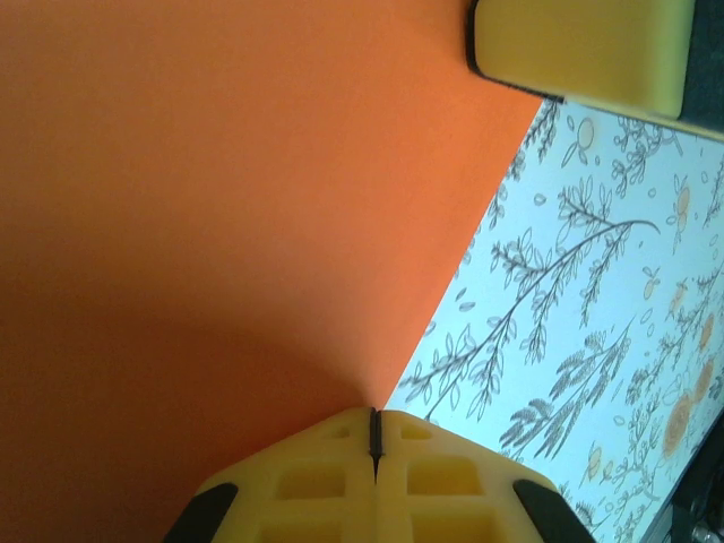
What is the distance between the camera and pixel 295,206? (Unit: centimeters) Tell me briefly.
Pixel 295,206 lies at roughly 7.4 cm from the camera.
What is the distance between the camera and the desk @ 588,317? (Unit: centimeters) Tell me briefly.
The desk @ 588,317 lies at roughly 15.2 cm from the camera.
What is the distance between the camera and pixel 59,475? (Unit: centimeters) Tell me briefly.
Pixel 59,475 lies at roughly 6.2 cm from the camera.
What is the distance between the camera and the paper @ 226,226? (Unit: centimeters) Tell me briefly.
The paper @ 226,226 lies at roughly 6.8 cm from the camera.
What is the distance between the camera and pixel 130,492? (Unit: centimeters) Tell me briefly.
Pixel 130,492 lies at roughly 6.9 cm from the camera.
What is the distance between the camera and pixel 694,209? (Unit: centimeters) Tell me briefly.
Pixel 694,209 lies at roughly 19.9 cm from the camera.
